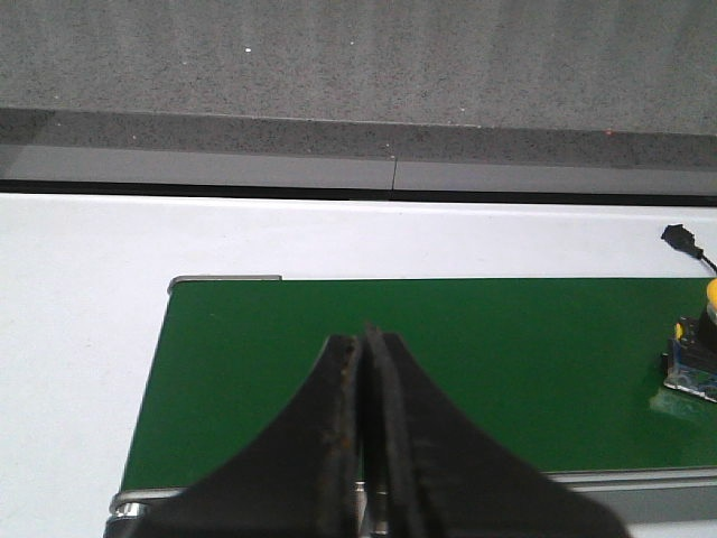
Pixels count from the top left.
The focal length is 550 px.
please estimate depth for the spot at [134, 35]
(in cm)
64.0 cm.
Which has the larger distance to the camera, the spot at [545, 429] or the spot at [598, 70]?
The spot at [598, 70].
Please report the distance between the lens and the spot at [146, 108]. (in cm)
51.9 cm.
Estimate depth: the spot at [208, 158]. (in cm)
55.4 cm.
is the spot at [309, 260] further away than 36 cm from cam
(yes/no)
Yes.
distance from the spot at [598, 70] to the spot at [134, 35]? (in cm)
53.9 cm.
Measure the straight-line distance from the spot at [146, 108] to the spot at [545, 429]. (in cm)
43.5 cm.
